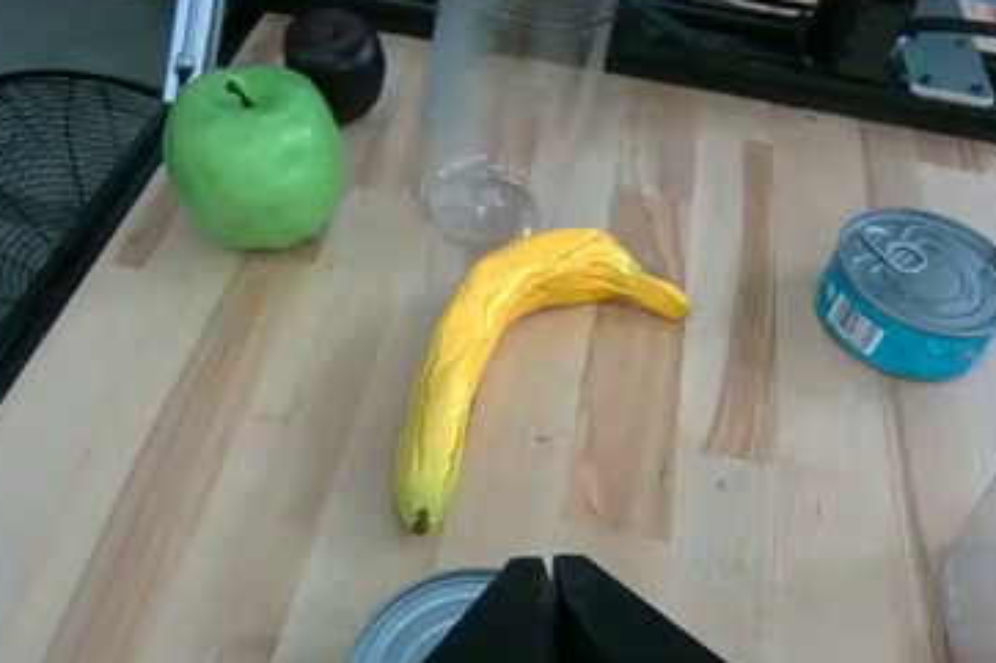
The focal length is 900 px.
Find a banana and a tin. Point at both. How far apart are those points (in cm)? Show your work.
Banana: pixel (557, 268), depth ~ 39.5 cm
Tin: pixel (917, 292), depth ~ 40.2 cm
Gap in the image plane ~ 16.4 cm
Depth gap = 40.2 - 39.5 = 0.7 cm
Total distance = sqrt(gap in the image plane**2 + depth gap**2) = sqrt(16.4**2 + 0.7**2) = 16.4 cm
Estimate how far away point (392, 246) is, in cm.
43.5
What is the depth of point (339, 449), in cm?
36.0
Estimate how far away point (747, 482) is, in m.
0.37
